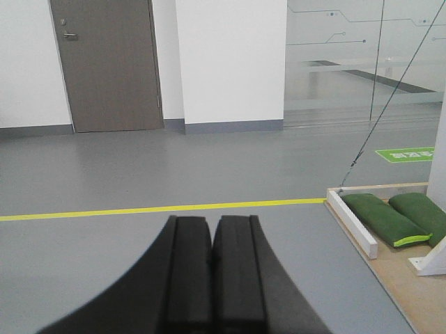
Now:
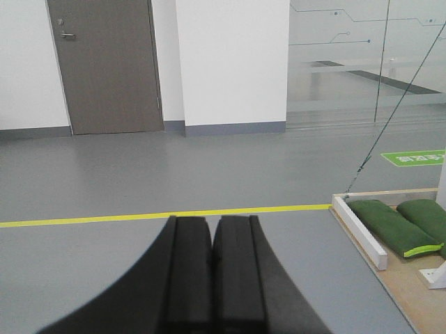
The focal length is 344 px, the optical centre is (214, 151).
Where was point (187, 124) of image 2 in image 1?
[186, 122]
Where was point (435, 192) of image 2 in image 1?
[426, 186]
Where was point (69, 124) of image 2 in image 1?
[71, 122]
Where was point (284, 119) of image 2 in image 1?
[281, 117]
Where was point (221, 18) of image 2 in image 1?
[220, 18]
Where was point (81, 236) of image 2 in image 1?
[85, 228]
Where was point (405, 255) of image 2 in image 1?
[395, 244]
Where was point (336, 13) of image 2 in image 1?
[332, 14]
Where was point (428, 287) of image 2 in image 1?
[416, 274]
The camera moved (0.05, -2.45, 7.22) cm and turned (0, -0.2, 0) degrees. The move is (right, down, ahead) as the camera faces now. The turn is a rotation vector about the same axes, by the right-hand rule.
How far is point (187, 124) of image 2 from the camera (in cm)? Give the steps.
In image 1: (186, 122)
Lens distortion: small
Corrected for the turn = (186, 122) rotated by (0, 0.2, 0) degrees = (187, 122)
Parallax in y = 122 - 124 = -2 px, too small to triangulate
Estimated depth: about 326.2 cm
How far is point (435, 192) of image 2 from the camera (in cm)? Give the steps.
In image 1: (426, 186)
Lens distortion: small
Corrected for the turn = (426, 186) rotated by (0, 0.2, 0) degrees = (428, 186)
Parallax in x = 428 - 435 = -7 px, too small to triangulate
Estimated depth: about 186.7 cm
